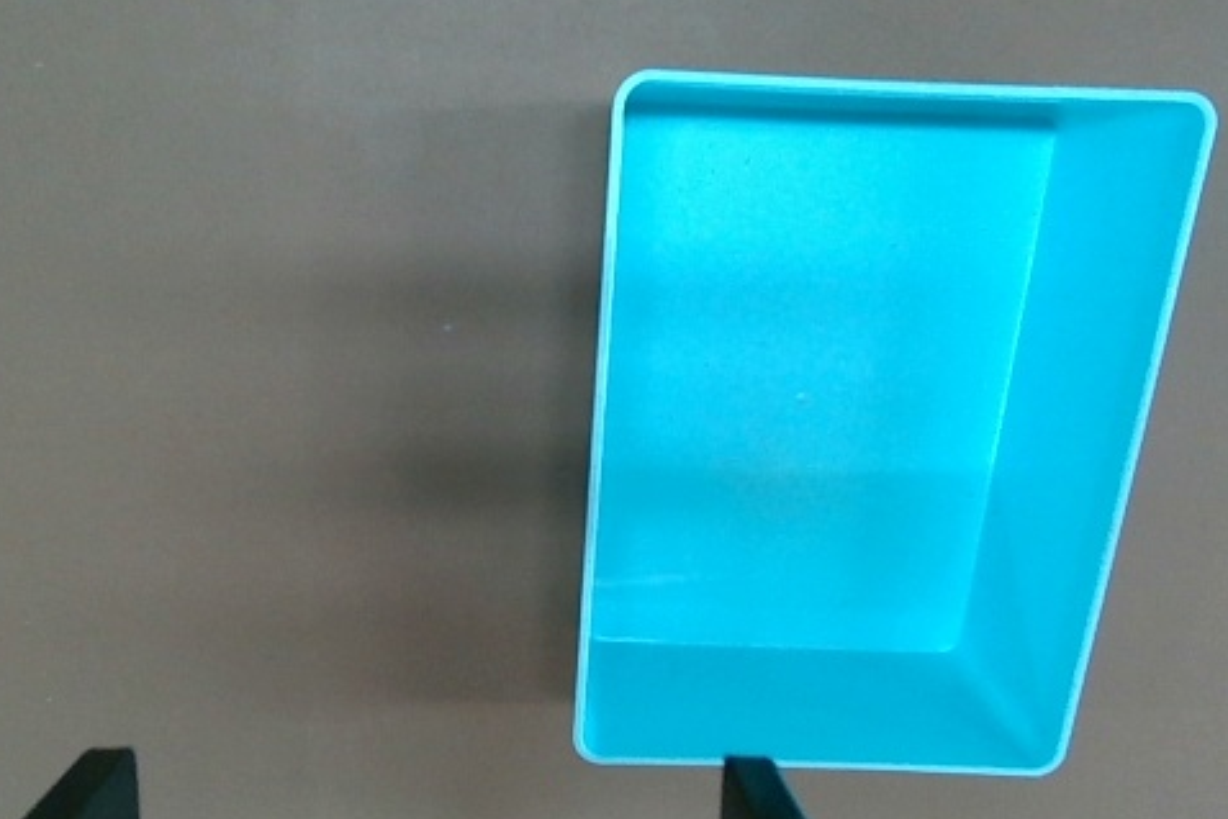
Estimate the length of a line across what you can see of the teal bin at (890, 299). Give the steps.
Physical size ≈ 25.0 cm
Opposite edges: (597, 408), (1138, 442)
Apparent size = √((1138 − 597)² + (442 − 408)²) = 542 px
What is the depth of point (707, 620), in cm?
57.0
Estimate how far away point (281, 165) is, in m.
0.497
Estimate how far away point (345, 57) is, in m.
0.481
